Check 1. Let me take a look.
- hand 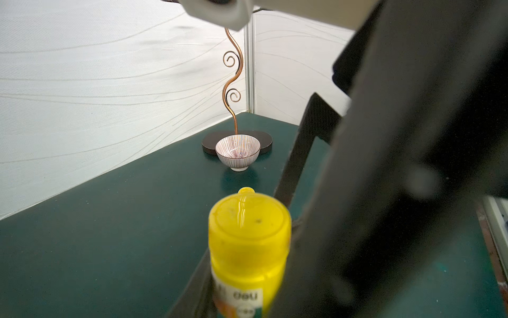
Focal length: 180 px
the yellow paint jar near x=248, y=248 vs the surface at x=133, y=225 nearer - the yellow paint jar near x=248, y=248
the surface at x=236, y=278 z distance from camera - 62 mm
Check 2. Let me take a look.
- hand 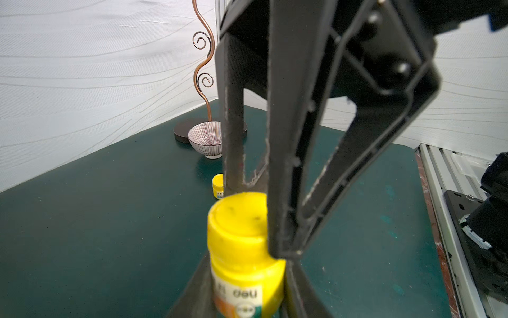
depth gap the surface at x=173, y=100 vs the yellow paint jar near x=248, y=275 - 548 mm
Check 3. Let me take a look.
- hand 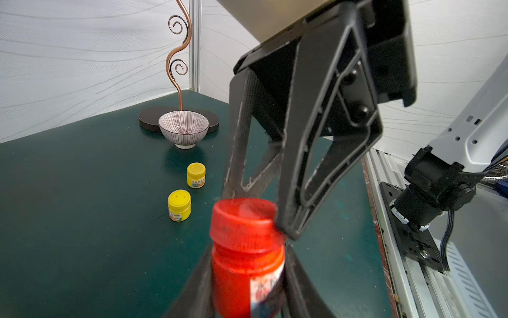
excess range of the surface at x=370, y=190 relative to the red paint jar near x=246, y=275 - 371 mm
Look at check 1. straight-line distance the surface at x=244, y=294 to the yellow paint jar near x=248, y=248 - 18 mm
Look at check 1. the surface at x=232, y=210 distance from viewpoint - 72 mm
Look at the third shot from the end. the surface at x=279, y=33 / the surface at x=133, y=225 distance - 686 mm
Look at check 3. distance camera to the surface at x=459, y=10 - 422 mm
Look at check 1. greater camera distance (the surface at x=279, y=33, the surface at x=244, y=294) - the surface at x=279, y=33
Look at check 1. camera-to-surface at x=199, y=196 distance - 381 mm
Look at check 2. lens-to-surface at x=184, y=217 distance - 308 mm
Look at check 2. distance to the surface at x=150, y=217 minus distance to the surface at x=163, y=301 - 91 mm
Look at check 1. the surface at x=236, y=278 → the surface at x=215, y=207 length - 26 mm
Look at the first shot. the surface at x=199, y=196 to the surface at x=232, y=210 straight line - 332 mm
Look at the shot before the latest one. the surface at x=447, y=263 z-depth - 260 mm
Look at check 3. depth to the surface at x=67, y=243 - 229 mm
